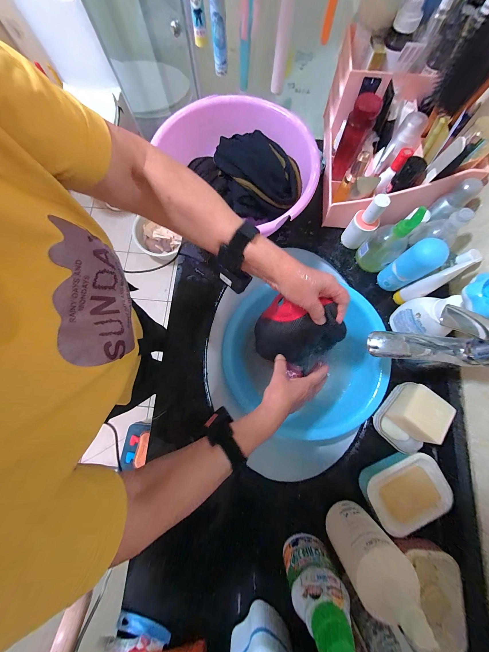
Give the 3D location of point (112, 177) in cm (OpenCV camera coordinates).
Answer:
(-14.4, -16.2, 24.0)

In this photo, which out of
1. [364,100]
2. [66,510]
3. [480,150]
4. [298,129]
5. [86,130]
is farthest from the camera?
[298,129]

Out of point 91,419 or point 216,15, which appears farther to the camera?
point 216,15

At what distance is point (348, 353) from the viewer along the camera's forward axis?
0.501m

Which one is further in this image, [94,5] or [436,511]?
[94,5]

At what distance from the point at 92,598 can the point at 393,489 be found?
0.486 meters

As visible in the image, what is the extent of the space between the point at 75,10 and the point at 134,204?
1.462 m

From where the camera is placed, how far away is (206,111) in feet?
1.629

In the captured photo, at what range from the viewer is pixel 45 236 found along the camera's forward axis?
7.21 inches

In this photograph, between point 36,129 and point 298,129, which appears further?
point 298,129

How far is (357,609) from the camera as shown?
1.017 ft

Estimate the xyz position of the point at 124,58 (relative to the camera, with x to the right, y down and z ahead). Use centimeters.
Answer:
(-62.2, -138.6, 114.1)

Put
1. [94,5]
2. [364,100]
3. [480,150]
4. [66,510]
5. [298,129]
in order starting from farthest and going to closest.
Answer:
[94,5] → [298,129] → [364,100] → [480,150] → [66,510]

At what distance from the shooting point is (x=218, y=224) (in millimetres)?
266

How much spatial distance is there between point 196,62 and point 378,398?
33.45 inches

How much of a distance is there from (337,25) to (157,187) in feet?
4.517

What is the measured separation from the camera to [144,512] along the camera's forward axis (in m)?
0.233

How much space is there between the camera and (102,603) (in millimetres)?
391

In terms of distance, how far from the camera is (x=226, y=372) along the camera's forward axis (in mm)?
496

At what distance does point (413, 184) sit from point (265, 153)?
0.919 feet

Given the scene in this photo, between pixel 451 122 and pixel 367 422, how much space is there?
53.7 centimetres

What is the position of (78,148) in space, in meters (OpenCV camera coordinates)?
(-0.144, -0.155, 0.192)

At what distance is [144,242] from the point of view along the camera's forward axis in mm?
1264
